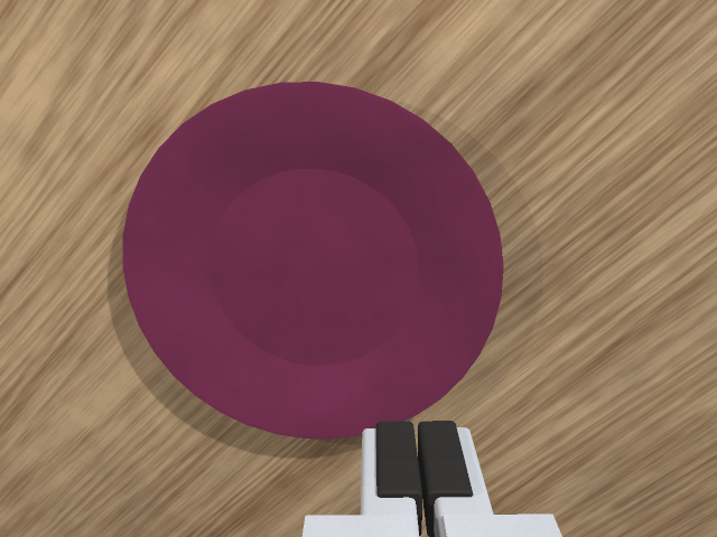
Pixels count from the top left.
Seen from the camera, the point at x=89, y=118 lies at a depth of 13.6 inches.
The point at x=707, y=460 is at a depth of 16.2 inches.
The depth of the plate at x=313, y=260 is 14.4 inches.
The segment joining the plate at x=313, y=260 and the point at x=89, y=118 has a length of 6.6 inches.
